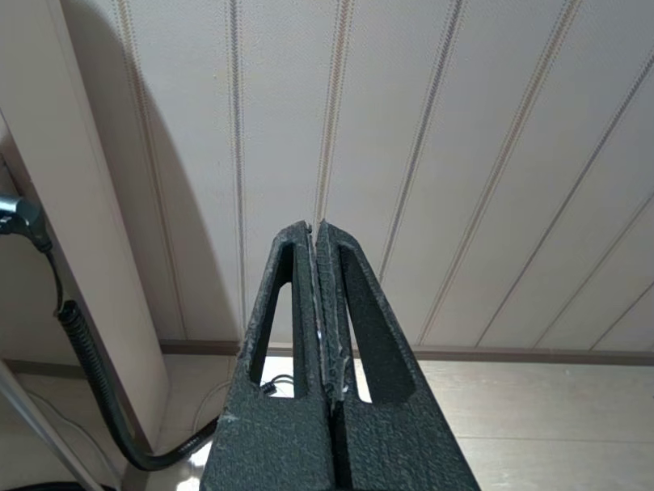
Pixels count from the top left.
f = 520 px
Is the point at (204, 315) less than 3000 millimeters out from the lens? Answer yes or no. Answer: Yes.
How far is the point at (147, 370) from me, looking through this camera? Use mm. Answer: 908 millimeters.
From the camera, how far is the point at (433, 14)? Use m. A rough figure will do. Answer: 0.57 meters.
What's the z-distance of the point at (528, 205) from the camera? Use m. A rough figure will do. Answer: 0.76 meters.
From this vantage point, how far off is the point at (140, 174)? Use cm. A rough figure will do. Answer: 76 centimeters.
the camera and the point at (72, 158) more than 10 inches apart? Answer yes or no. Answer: Yes.
